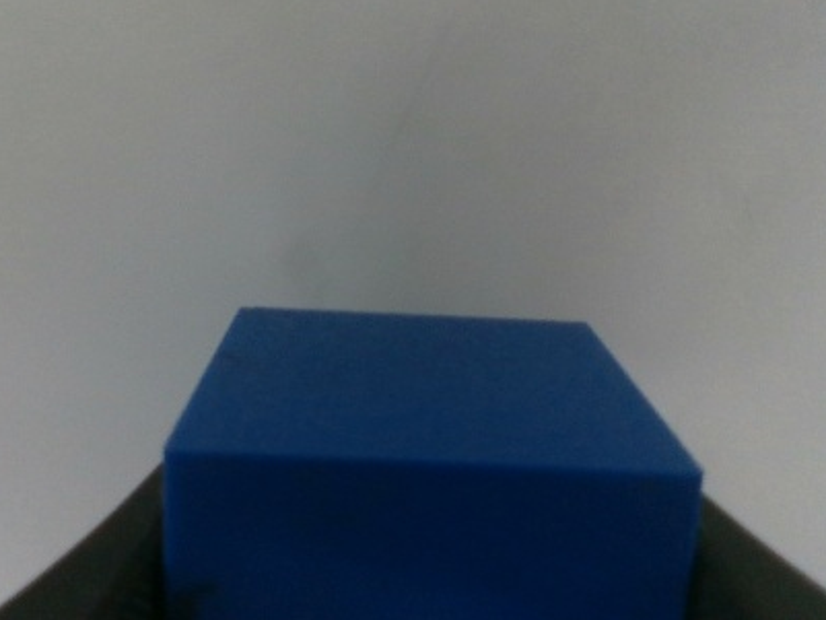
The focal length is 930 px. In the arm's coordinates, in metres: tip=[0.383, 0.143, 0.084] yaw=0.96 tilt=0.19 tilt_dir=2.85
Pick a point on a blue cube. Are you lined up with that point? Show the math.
Blue cube: pixel (431, 472)
Where the gripper would land: (408, 530)
Offset right in the picture ≈ 0.003 m
Offset up in the picture ≈ 0.015 m
Picture right, in the arm's axes = (cos(yaw), sin(yaw)) = (cos(0.96), sin(0.96)) = (0.574, 0.819)
Picture up, in the arm's axes = (-sin(yaw), cos(yaw)) = (-0.819, 0.574)
Move = offset right * picture right + offset up * picture up = 0.003 * (0.574, 0.819) + 0.015 * (-0.819, 0.574) = (-0.011, 0.011) m
Goal = tip + move = (0.383, 0.143) + (-0.011, 0.011) = (0.372, 0.154) m
Length of the move = sqrt((-0.011)^2 + 0.011^2) = 0.016 m
Lined up (within 0.02 m)? 0.016 < 0.02, so yes
